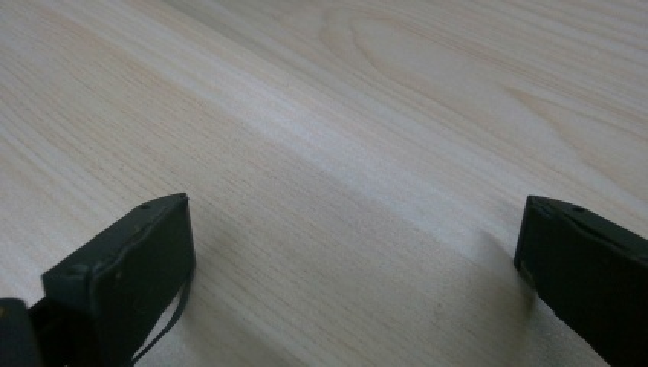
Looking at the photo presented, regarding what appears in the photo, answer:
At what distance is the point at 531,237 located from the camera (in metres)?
0.079

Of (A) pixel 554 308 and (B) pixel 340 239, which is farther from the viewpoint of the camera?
(B) pixel 340 239

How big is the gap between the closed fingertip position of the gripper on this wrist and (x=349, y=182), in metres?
0.007

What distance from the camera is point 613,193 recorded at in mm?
107

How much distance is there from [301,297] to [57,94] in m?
0.122

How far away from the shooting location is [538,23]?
0.475 feet

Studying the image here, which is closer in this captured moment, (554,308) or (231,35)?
(554,308)

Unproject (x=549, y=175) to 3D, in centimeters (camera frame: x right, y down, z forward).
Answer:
(7.5, -0.3, 11.0)

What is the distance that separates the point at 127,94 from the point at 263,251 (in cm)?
8.4

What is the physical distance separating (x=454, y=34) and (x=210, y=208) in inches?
4.81

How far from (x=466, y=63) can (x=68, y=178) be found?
0.152 metres

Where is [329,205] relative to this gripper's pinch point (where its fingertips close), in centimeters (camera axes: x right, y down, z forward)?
(-0.7, 0.1, -0.7)

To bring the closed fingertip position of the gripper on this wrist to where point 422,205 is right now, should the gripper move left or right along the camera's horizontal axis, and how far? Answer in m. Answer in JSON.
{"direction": "right", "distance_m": 0.023}

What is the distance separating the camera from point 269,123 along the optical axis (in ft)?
0.394

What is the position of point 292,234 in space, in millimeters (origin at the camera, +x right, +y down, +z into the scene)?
(-9, 16, 101)

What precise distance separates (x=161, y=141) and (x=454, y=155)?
10.2 centimetres

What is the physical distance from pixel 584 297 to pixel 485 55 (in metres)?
0.103

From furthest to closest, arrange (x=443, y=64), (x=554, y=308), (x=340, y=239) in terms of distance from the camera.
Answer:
(x=443, y=64), (x=340, y=239), (x=554, y=308)

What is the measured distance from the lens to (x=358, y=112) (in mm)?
122

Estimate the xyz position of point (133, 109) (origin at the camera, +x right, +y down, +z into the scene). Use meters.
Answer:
(-0.071, -0.027, 0.123)

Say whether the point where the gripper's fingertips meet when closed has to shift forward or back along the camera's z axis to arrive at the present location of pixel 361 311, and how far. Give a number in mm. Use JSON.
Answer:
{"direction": "back", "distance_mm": 21}

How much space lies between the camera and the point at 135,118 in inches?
4.77

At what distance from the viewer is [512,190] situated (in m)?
0.108

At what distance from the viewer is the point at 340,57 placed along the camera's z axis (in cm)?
13.5

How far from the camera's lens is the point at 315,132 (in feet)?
0.388

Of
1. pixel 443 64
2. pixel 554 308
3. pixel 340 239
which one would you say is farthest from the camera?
pixel 443 64

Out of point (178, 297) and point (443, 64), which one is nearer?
point (178, 297)
